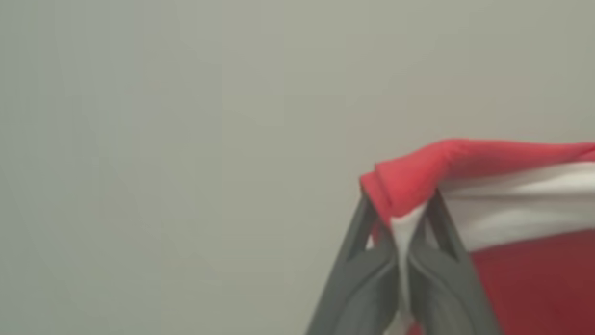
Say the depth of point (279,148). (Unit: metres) That's 0.386 metres.
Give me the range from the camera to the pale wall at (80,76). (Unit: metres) It's about 0.365 metres away.
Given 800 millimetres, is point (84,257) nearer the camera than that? yes
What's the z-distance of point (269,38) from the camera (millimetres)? About 368 millimetres from the camera.
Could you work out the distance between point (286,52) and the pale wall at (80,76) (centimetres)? Close to 14.2 centimetres.
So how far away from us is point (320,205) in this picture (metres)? Somewhere near 0.397 metres.
